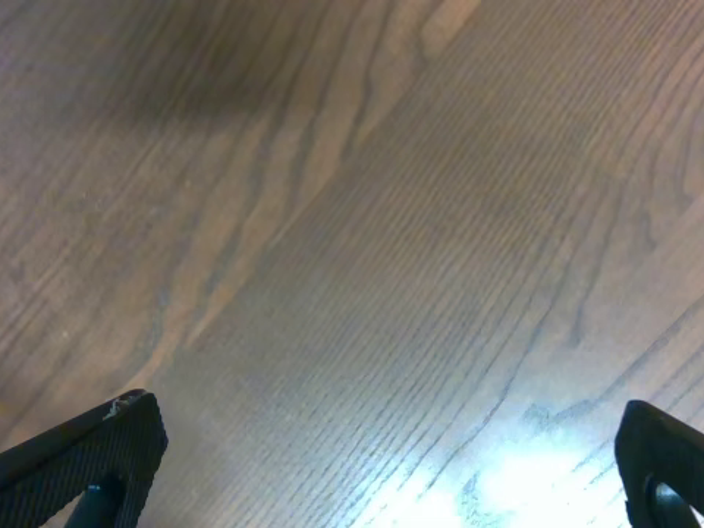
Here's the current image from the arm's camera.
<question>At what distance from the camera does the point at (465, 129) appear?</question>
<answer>284 mm</answer>
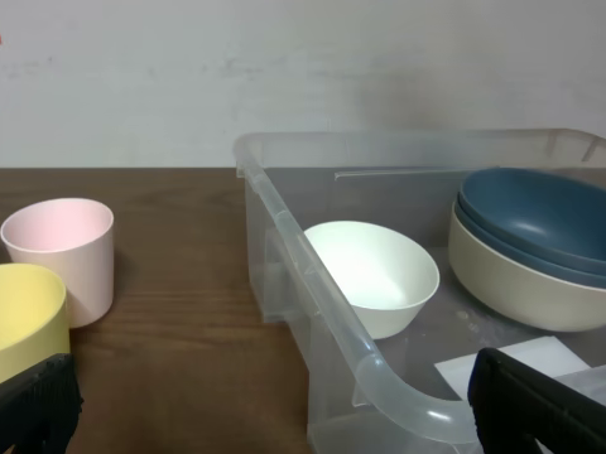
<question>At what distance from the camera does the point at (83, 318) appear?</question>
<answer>308 mm</answer>
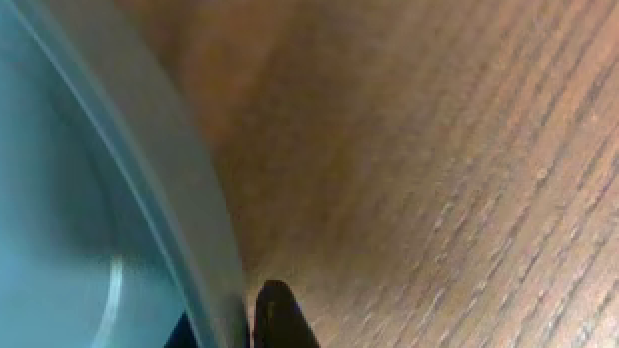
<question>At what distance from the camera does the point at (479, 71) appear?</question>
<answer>122 mm</answer>
